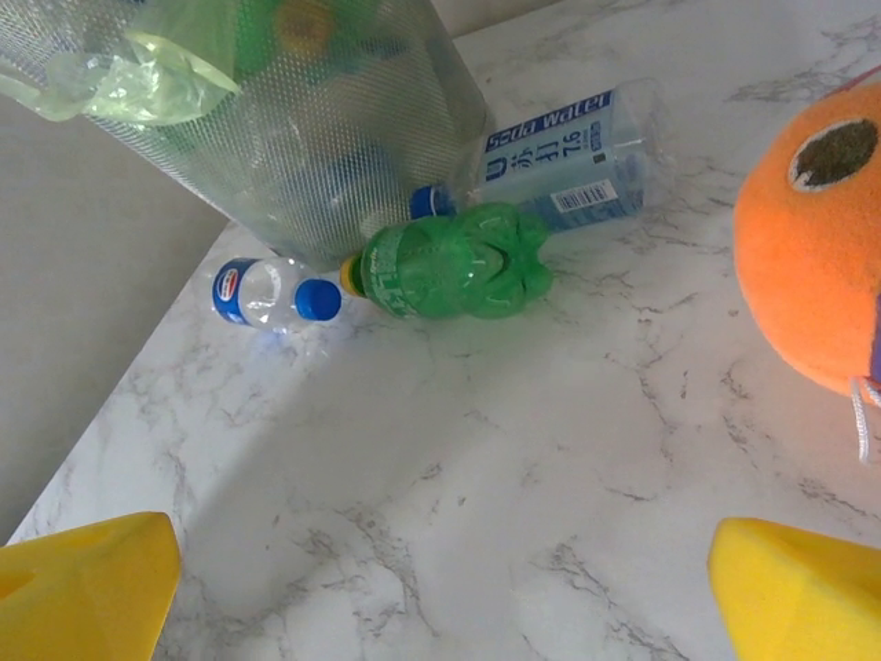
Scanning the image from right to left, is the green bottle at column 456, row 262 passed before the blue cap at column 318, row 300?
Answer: yes
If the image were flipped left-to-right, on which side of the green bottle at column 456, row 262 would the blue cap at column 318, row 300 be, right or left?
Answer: right
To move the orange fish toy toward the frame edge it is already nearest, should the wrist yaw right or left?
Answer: left
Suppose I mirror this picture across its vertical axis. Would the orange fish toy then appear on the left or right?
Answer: left
